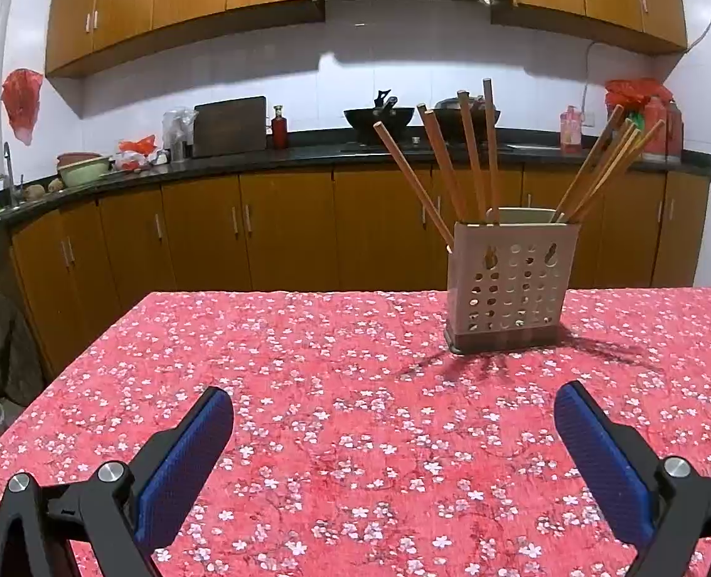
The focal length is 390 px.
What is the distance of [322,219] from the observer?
4.924 ft

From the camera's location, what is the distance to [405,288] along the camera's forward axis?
161.1 cm

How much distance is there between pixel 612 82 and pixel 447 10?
1.045 metres

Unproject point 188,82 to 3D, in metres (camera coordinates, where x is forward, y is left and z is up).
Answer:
(1.800, 0.962, 1.128)

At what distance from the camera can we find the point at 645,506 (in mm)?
54

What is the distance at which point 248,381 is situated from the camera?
37.2 centimetres

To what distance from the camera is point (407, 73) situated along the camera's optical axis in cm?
176.2

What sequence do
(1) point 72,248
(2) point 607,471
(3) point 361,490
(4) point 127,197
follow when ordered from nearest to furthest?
1. (2) point 607,471
2. (3) point 361,490
3. (1) point 72,248
4. (4) point 127,197

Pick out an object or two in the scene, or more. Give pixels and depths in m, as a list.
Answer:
- perforated beige holder (512, 285): 0.369 m

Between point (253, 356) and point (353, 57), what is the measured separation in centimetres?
183.0

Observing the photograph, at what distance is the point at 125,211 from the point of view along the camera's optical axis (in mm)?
1507

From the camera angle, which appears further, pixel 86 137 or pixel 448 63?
pixel 86 137

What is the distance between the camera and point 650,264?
151.5 centimetres

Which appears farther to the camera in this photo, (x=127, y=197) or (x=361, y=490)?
(x=127, y=197)

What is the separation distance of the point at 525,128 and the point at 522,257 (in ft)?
6.076

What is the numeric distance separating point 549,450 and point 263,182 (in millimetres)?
1405

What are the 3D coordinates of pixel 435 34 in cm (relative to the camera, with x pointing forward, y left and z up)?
(167.2, -38.8, 132.1)

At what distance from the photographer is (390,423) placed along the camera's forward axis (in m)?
0.310
